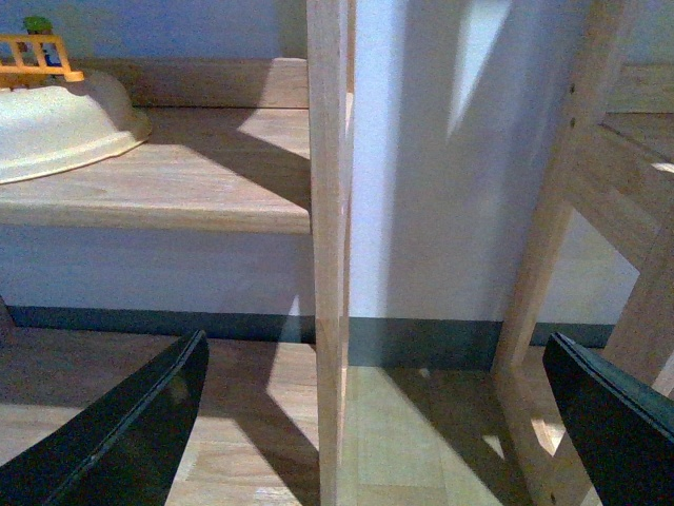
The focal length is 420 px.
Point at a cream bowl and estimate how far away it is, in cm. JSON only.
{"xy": [58, 127], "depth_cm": 30.6}
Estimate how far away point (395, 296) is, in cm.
67.7
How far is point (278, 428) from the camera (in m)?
0.581
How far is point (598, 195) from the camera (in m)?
0.430
